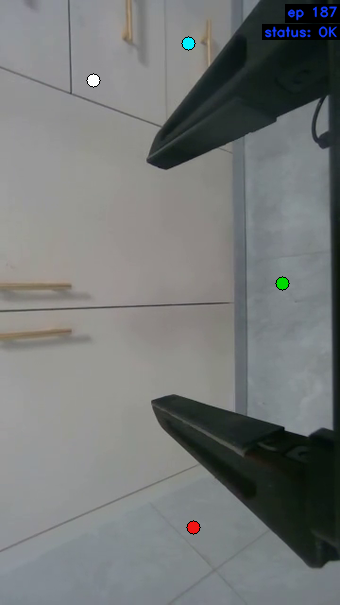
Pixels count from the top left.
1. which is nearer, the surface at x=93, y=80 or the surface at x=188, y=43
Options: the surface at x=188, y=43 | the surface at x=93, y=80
the surface at x=93, y=80
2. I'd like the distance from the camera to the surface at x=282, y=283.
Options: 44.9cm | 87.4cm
87.4cm
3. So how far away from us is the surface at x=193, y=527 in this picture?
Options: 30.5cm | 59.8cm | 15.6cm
59.8cm
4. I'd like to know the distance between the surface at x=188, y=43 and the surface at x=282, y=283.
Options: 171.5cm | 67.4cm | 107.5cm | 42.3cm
67.4cm
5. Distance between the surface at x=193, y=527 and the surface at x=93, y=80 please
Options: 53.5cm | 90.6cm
90.6cm
